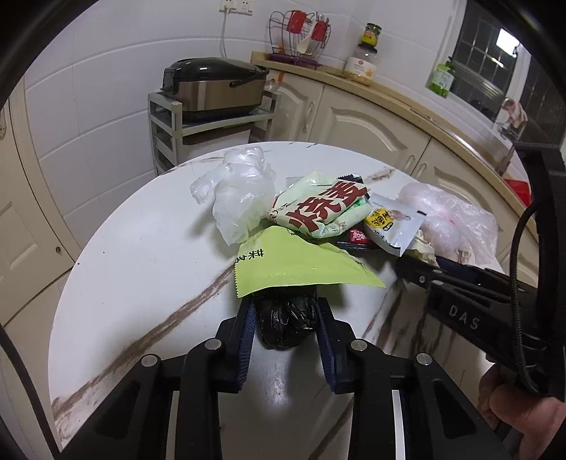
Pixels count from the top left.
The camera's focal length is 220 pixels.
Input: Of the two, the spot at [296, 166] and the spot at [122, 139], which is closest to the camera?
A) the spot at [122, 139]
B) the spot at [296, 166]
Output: B)
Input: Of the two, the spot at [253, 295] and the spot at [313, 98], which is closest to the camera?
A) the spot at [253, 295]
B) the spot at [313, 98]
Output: A)
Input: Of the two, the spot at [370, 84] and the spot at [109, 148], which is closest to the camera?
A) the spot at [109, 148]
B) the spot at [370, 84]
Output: A)
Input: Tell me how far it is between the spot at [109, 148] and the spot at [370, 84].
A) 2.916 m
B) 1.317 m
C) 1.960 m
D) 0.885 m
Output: B)
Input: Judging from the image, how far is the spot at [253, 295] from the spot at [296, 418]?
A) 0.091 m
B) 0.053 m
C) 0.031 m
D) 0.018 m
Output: A)
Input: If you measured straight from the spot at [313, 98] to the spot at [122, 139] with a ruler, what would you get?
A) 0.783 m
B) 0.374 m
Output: A)
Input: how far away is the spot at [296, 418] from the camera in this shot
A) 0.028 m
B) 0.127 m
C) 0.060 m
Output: B)
